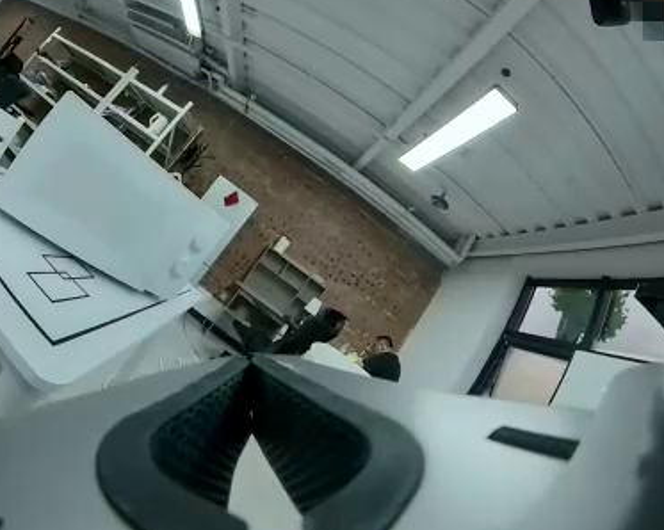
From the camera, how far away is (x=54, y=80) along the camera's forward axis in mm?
1930

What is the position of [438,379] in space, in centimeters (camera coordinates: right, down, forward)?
(121.2, 125.8, 301.2)

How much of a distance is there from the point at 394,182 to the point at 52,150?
361.6 cm

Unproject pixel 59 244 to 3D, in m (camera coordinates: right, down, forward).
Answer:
(-0.469, -0.022, 0.317)

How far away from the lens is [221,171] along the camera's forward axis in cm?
306.6

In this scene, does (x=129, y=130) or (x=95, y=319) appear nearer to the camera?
(x=95, y=319)

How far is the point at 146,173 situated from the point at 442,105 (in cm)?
239.6

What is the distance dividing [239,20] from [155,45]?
166.6 cm

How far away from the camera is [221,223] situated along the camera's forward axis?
58.2 centimetres

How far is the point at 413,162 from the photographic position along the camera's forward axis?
241.6 cm

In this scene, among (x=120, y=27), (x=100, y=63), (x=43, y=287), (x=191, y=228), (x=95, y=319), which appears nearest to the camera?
(x=43, y=287)

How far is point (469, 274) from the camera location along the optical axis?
3685 mm

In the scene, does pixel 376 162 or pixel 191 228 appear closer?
pixel 191 228

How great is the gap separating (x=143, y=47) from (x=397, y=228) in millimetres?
4675

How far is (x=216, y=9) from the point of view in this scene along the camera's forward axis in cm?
190.6

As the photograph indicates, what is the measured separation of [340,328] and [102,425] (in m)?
2.415

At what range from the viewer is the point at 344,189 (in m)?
3.586

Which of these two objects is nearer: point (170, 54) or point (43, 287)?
point (43, 287)

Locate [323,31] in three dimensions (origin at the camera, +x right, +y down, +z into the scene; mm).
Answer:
(57, -1962, 1843)

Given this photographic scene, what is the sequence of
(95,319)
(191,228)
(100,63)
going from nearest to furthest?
(95,319) < (191,228) < (100,63)

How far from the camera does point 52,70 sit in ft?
5.987

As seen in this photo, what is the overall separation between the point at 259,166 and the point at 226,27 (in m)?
1.695

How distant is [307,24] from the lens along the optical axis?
1818mm
